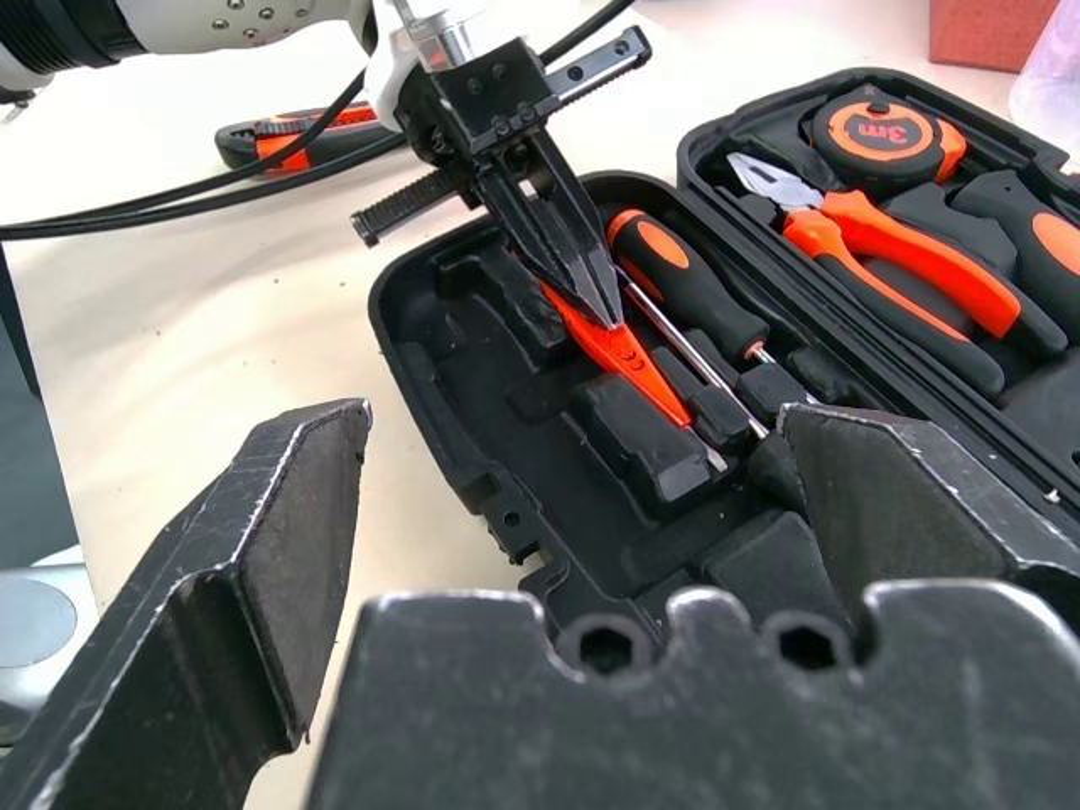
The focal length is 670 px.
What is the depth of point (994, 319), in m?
0.242
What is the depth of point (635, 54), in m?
0.231
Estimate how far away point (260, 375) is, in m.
0.268
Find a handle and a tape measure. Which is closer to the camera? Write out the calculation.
Handle: pixel (653, 253), depth ≈ 26.5 cm
Tape measure: pixel (883, 147), depth ≈ 29.2 cm
Comparison: 26.5 < 29.2
Closer: handle
